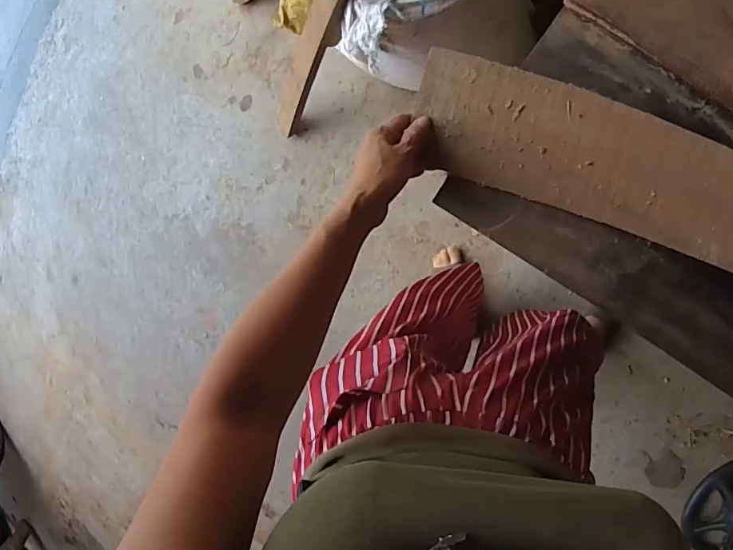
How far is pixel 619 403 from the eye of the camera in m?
1.183

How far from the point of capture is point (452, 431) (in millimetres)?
385

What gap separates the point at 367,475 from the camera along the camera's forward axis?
222mm

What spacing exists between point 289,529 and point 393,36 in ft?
2.896

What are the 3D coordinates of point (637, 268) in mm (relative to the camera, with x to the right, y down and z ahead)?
(291, -7, 474)

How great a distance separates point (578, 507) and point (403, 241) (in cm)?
111.9

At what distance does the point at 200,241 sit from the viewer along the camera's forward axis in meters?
1.473

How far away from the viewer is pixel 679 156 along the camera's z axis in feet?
1.388

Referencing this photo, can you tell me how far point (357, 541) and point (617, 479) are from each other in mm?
1355

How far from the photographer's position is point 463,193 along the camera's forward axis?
1.681 ft

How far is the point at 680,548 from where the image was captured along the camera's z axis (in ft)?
0.600

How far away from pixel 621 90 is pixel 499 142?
0.154 metres

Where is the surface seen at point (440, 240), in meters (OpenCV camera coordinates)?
(0.190, -0.090, 1.266)

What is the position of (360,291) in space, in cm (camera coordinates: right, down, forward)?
(-1.6, 4.3, 133.5)

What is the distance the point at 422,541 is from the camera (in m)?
0.190

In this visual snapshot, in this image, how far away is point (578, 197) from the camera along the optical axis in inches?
18.52
